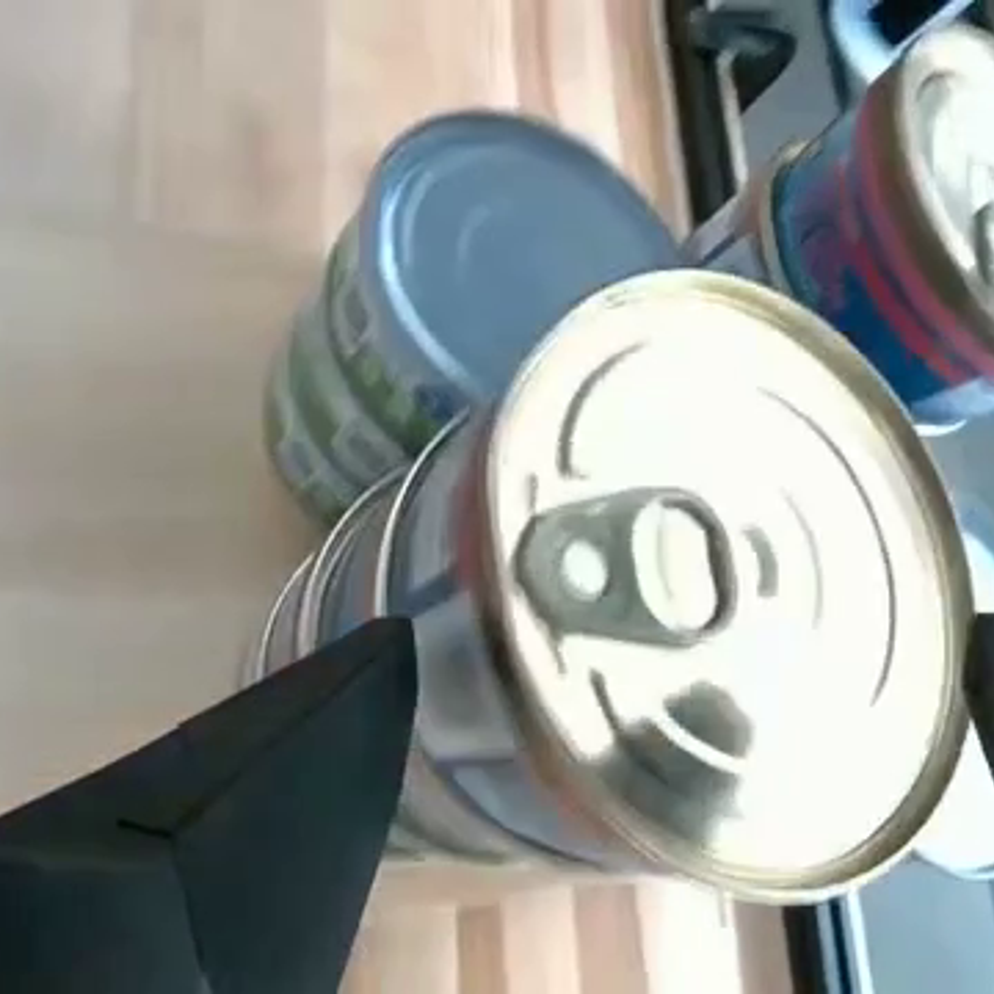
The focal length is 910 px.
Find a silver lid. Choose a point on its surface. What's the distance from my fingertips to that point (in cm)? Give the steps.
Where the fingertips would meet: pixel (709, 654), depth ~ 10.9 cm
Silver lid: pixel (727, 553), depth ~ 11.9 cm
Forward = object depth - fingertip depth = 11.9 - 10.9 = 1.0 cm
Right of the fingertips ~ 0.3 cm
Down from the fingertips ~ -1.2 cm
Total distance = sqrt(forward**2 + right**2 + down**2) = sqrt(1.0**2 + 0.3**2 + (-1.2)**2) = 1.6 cm
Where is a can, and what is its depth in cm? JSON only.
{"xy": [953, 238], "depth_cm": 18.3}
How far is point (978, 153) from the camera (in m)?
0.201
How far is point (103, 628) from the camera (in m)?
0.221
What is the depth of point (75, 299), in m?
0.242
